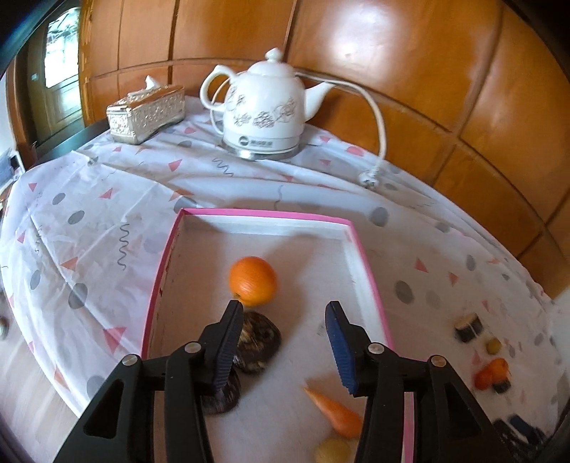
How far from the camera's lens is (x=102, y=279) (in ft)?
0.548

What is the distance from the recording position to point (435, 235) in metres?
0.298

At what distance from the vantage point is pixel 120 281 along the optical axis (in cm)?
17.2

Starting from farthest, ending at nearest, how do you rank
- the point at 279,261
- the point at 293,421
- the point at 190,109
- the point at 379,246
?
the point at 190,109 > the point at 379,246 > the point at 279,261 > the point at 293,421

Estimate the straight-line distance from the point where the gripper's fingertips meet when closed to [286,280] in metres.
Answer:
0.078

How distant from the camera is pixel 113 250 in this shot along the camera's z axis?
0.631 feet

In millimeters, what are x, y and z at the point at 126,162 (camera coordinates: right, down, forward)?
(-284, -154, 300)

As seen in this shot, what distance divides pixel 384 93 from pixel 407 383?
45.8 centimetres

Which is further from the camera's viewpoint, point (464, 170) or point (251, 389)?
point (464, 170)

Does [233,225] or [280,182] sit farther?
[280,182]

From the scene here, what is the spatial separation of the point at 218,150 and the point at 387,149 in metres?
0.338

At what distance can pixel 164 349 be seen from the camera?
144 mm

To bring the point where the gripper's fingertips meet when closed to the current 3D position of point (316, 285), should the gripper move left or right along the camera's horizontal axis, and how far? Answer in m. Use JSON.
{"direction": "right", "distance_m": 0.033}

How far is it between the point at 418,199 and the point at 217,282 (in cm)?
39.5

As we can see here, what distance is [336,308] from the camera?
0.105 m

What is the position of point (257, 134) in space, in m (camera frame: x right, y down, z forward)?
(-0.042, -0.184, 0.318)

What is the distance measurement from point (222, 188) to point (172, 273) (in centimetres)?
14.1

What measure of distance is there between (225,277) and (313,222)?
0.363ft

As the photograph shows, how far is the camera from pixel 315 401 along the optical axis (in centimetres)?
13.5

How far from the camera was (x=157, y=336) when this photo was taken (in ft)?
0.461

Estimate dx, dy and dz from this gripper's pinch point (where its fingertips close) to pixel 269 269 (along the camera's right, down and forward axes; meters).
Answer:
(-0.011, -0.018, 0.042)

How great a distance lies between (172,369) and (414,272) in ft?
0.933

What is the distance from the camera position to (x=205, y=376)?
63 millimetres

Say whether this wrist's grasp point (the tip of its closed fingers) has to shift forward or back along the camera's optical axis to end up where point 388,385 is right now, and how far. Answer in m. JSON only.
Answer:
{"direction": "back", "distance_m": 0.077}

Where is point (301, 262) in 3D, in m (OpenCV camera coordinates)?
(0.018, 0.015, 0.225)

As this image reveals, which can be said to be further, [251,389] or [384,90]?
[384,90]

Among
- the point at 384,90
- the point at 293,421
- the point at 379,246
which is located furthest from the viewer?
the point at 384,90
